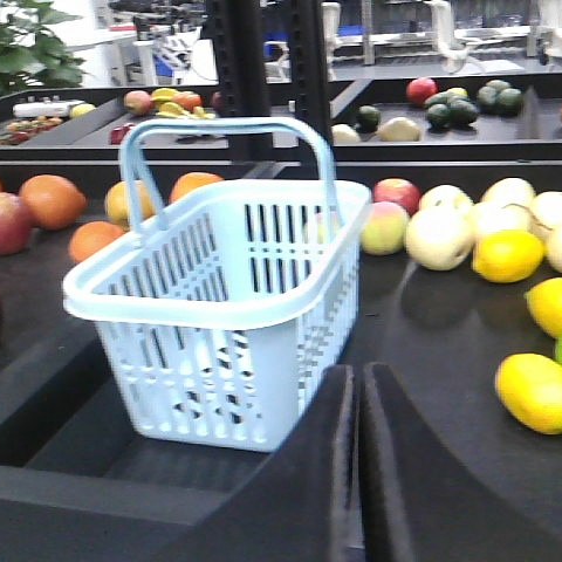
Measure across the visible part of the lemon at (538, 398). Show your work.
Real size ≈ 5.7 cm
Edges: (522, 423), (560, 365)
Size in the image = sqrt((560 - 522)^2 + (423 - 365)^2) = 69 px
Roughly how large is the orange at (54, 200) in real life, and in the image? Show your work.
Real size ≈ 9.1 cm
Edges: (40, 175), (68, 225)
Size in the image = sqrt((68 - 40)^2 + (225 - 175)^2) = 57 px
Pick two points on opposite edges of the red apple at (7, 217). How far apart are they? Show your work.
Real size ≈ 9.1 cm
Edges: (7, 193), (7, 253)
Size in the image = 253 - 193 = 60 px
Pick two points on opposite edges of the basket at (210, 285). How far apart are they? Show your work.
Real size ≈ 26.4 cm
Edges: (191, 441), (232, 118)
Size in the image = sqrt((232 - 191)^2 + (441 - 118)^2) = 326 px
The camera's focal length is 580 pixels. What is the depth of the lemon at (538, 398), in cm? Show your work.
Distance = focal length * real size / size in the image = 580 * 5.7 / 69 = 47.9 cm
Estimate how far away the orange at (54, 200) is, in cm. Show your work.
Distance = focal length * real size / size in the image = 580 * 9.1 / 57 = 92.6 cm
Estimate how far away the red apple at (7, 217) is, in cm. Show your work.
Distance = focal length * real size / size in the image = 580 * 9.1 / 60 = 88.0 cm
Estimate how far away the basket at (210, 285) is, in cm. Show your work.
Distance = focal length * real size / size in the image = 580 * 26.4 / 326 = 47.0 cm
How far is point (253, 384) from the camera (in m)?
0.43
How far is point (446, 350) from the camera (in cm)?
59.7
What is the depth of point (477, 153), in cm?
103.1
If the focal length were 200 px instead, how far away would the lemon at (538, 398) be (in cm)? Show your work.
Distance = focal length * real size / size in the image = 200 * 5.7 / 69 = 16.5 cm
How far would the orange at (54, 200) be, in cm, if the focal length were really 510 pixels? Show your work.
Distance = focal length * real size / size in the image = 510 * 9.1 / 57 = 81.4 cm
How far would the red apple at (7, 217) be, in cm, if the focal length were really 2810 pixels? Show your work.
Distance = focal length * real size / size in the image = 2810 * 9.1 / 60 = 426.2 cm
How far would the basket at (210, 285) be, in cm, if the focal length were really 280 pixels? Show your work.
Distance = focal length * real size / size in the image = 280 * 26.4 / 326 = 22.7 cm
